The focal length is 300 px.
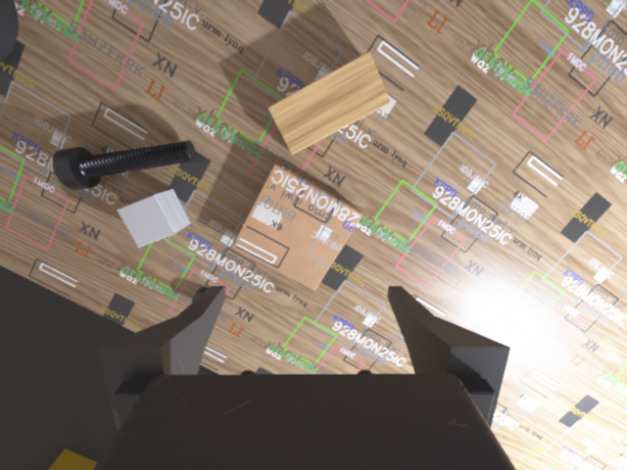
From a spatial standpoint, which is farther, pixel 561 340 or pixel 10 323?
pixel 10 323

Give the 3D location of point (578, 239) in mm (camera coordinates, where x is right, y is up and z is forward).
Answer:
(287, -5, 328)

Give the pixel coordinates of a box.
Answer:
(296, 227)

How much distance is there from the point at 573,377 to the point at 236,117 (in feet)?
1.65

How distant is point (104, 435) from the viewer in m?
1.50

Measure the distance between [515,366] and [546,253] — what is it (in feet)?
0.49

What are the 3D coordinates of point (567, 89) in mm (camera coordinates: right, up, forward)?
(240, 137, 286)

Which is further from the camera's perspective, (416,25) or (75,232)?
(75,232)

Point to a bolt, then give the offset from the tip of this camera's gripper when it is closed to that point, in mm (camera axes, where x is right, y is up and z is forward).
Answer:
(88, 167), offset (-201, 92, 111)

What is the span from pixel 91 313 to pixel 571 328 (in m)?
1.60

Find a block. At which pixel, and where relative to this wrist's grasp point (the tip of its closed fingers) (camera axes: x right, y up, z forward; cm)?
[329, 103], offset (1.7, 14.4, 9.7)

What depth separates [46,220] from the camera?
12.50 inches

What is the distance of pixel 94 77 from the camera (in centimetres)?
28.0

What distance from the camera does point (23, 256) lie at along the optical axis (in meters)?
0.33

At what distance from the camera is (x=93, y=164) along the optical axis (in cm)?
27.6

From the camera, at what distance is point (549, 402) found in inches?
15.36

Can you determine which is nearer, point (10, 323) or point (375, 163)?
point (375, 163)

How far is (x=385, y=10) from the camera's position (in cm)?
26.7

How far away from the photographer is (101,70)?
0.28 m

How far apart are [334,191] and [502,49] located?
0.20 meters
